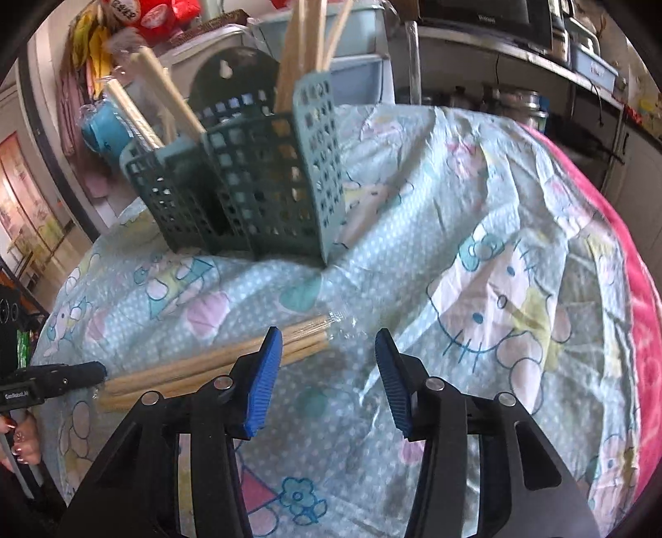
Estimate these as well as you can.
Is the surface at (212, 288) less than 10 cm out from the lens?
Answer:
no
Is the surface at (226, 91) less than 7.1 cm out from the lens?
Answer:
no
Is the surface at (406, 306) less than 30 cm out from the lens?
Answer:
yes
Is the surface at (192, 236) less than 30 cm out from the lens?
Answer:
yes
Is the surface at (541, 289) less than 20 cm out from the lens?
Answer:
yes
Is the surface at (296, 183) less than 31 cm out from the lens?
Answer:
yes
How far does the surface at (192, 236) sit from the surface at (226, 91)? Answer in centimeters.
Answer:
About 13.3 cm, straight-line.
